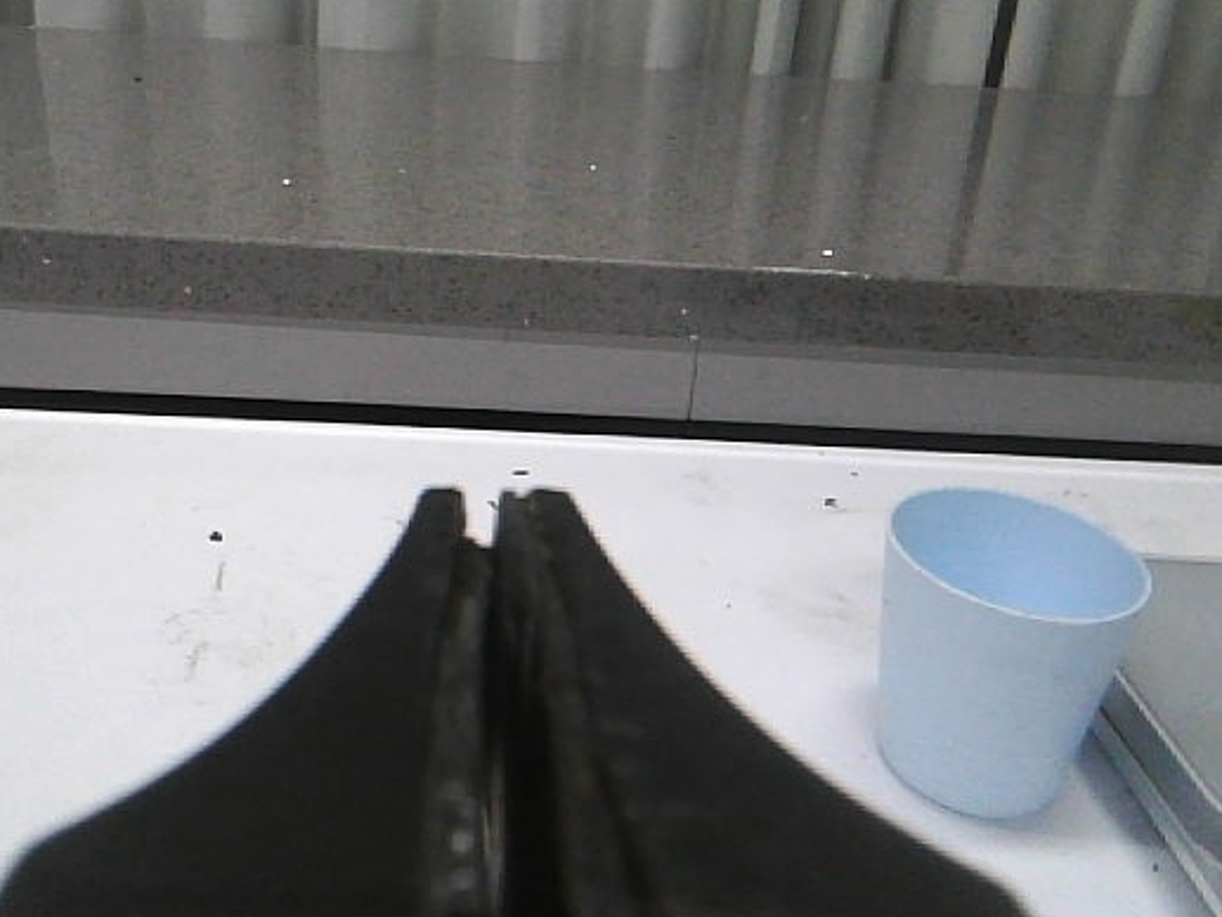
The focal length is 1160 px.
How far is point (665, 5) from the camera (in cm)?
102.0
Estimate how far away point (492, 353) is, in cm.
59.2
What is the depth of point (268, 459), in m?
0.55
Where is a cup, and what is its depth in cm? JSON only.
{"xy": [1003, 648], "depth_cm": 33.7}
